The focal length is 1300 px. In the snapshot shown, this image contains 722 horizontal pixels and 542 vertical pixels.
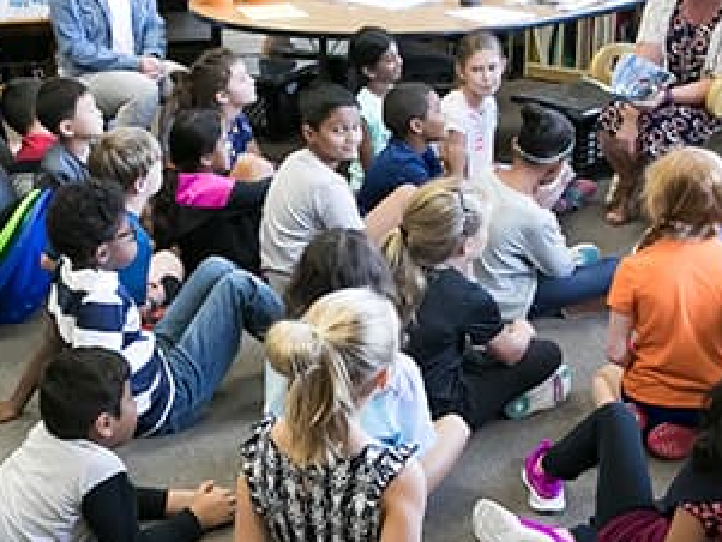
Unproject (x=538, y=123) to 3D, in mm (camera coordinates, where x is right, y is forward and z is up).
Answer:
(514, 3904, 428)

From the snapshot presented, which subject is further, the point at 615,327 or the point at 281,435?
the point at 615,327

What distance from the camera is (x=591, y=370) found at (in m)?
3.81

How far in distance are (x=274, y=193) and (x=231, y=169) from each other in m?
0.59

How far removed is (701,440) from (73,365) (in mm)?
1192

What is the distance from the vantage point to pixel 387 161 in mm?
4171

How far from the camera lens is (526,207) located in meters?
3.65

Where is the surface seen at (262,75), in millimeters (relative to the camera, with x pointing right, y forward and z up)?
(-459, 6081, 902)

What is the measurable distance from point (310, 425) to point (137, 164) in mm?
1630

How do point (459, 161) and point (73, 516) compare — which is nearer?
point (73, 516)

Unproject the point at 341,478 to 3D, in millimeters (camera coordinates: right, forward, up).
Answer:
(-31, 2081, -333)

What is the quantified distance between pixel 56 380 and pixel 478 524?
1.00 meters

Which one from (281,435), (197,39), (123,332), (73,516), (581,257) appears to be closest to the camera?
(281,435)

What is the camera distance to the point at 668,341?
3149 millimetres

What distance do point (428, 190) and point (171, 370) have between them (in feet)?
2.76

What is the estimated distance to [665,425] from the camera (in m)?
3.26

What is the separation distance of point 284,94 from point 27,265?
7.07 feet

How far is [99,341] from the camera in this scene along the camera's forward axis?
10.2 ft

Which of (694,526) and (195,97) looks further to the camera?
(195,97)

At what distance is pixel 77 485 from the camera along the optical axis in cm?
262

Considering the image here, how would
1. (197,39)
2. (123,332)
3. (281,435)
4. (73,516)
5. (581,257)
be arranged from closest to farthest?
(281,435)
(73,516)
(123,332)
(581,257)
(197,39)

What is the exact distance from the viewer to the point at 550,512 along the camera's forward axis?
303 cm

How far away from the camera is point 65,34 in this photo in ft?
17.0
